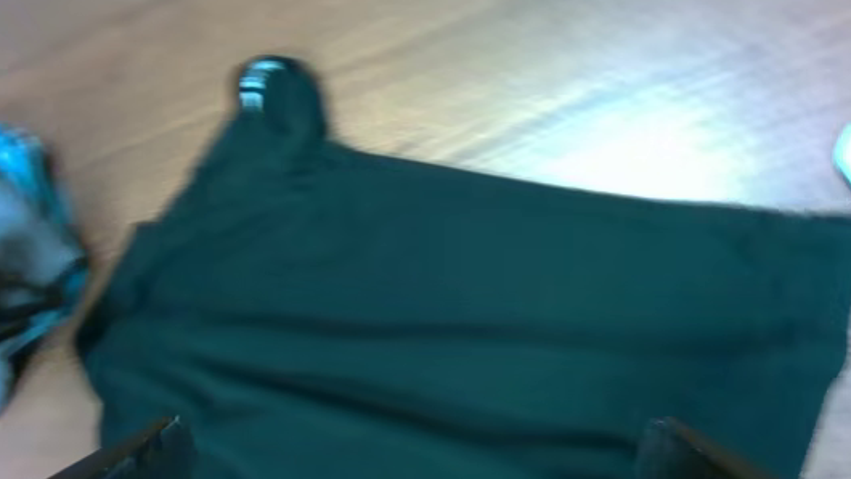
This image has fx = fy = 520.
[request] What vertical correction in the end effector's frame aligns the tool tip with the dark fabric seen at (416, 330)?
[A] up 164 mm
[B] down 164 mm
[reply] [B] down 164 mm
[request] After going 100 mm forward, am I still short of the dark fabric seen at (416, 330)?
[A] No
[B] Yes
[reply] [B] Yes
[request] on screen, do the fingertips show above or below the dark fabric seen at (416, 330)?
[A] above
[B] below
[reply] [B] below
